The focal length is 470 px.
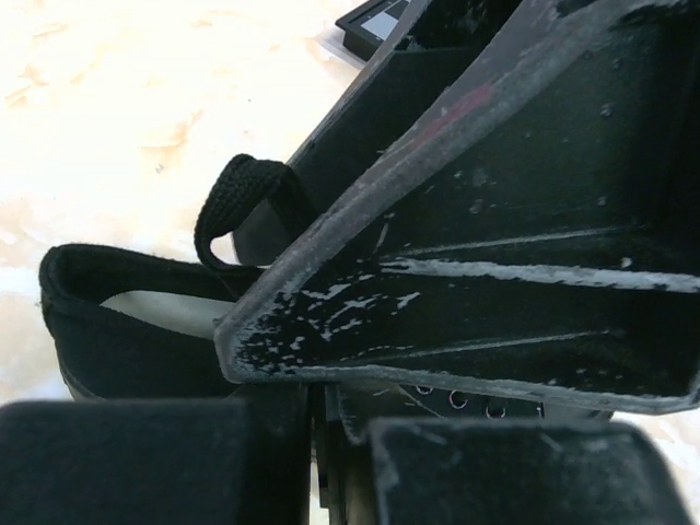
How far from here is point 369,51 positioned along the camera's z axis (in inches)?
14.62

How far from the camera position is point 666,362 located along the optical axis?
7.9 cm

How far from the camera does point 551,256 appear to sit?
76 mm

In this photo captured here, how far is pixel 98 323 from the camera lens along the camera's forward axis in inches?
6.03

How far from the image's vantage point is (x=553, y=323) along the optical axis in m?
0.09

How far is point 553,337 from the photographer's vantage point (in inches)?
3.43

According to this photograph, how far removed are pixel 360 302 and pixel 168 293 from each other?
138 mm

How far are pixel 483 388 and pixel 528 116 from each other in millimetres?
46

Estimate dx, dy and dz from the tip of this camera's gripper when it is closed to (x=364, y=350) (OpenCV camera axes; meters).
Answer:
(0.012, -0.003, -0.062)

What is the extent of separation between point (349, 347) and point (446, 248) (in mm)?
25

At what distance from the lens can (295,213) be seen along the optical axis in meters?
0.12

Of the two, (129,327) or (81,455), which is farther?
(129,327)

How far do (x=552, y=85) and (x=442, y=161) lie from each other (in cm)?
1.7

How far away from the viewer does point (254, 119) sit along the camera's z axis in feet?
1.03

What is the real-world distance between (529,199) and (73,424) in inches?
2.62

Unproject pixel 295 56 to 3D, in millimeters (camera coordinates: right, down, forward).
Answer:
(-42, -159, 362)

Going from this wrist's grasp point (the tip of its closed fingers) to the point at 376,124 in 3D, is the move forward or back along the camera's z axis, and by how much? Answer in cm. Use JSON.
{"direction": "back", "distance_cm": 3.5}

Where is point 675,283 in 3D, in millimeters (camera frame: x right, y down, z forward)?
(47, 3, 71)

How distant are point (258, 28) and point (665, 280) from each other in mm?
372

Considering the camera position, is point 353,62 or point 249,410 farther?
point 353,62

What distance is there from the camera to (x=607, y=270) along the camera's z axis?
0.239 ft

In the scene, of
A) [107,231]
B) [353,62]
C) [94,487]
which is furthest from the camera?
[353,62]

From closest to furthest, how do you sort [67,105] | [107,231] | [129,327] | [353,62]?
[129,327]
[107,231]
[67,105]
[353,62]

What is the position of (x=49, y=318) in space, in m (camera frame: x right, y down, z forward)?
(-0.101, 0.019, 0.151)

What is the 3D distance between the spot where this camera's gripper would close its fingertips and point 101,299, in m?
0.09

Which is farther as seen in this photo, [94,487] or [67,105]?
[67,105]

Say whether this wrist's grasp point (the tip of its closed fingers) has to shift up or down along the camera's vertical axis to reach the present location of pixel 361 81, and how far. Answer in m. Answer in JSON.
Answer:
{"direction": "up", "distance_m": 0.063}
